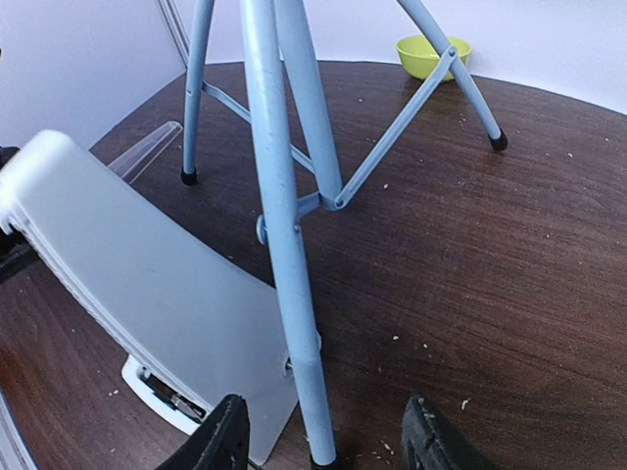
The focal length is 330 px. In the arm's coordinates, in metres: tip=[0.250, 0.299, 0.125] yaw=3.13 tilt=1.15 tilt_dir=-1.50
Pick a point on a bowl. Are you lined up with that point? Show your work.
Bowl: pixel (418, 56)
Going straight down, the gripper lands at: (360, 442)
Error right in the picture ~ 0.125 m
Error up in the picture ~ 0.409 m
Picture right, in the arm's axes = (cos(yaw), sin(yaw)) = (cos(3.13), sin(3.13)) = (-1.000, 0.012)
Picture up, in the arm's axes = (-sin(yaw), cos(yaw)) = (-0.012, -1.000)
Move = error right * picture right + error up * picture up = 0.125 * (-1.000, 0.012) + 0.409 * (-0.012, -1.000) = (-0.130, -0.407) m
Goal = tip + move = (0.250, 0.299) + (-0.130, -0.407) = (0.120, -0.108) m
Length of the move = sqrt((-0.130)**2 + (-0.407)**2) = 0.427 m
Lined up (within 0.02 m)? 0.427 >= 0.02, so no
